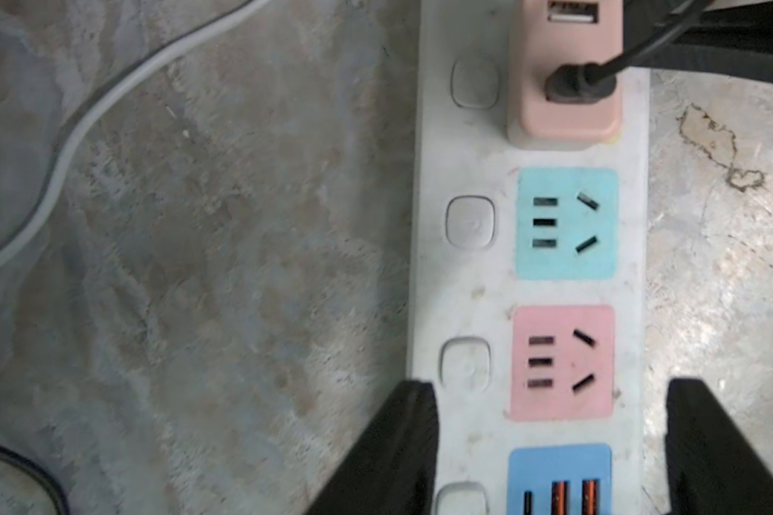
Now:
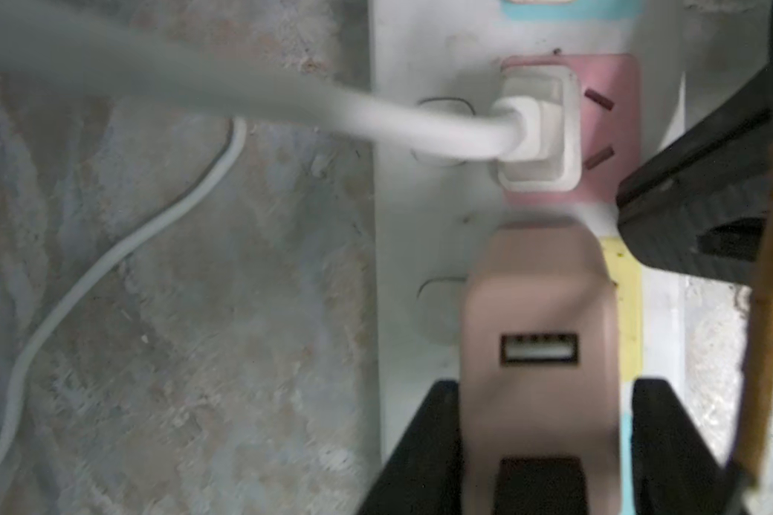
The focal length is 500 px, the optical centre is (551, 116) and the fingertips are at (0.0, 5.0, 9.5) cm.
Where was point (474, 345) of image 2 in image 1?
[530, 6]
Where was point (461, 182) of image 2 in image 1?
out of view
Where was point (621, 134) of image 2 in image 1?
out of view
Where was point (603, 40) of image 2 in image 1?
out of view
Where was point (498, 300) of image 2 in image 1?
out of view
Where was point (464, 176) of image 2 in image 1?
out of view
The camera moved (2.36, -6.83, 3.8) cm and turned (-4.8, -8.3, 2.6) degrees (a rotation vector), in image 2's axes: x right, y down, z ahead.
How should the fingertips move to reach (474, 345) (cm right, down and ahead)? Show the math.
In image 1: (530, 6)
Lens distortion: small
Without the rotation = (530, 6) rotated by (4.8, 8.3, -2.6) degrees = (597, -40)
Parallax in y = -40 - 345 = -385 px
Pixels from centre = -40 - 116 = -156 px
Depth = (focal length * move down - pixels from centre * move ahead) / parallax = (500 * (-6.83) - (-156) * 3.8) / (-385) = (-3415 - (-592.8)) / (-385) = -2822.2 / (-385) = 7.3 cm
Right of the camera: about -1.1 cm
Down from the camera: about 3.1 cm
From the fingertips = (right, down, depth) - fingertips = (-1.1, 3.1, 7.3) - (0.0, 5.0, 9.5) = (-1.1, -1.9, -2.2) cm
Would closing now pinch that exact spot? no
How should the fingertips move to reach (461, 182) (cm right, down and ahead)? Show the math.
In image 1: out of view, so can't triangulate
Estimated depth: about 12.4 cm
Right of the camera = (x - centre x) * depth / focal length = (461 - 551) * 12.4 / 500 = -2.2 cm
Down from the camera = (y - centre y) * depth / focal length = (182 - 116) * 12.4 / 500 = 1.6 cm
From the fingertips = (right, down, depth) - fingertips = (-2.2, 1.6, 12.4) - (0.0, 5.0, 9.5) = (-2.2, -3.4, 2.9) cm
Would closing now pinch that exact spot? no
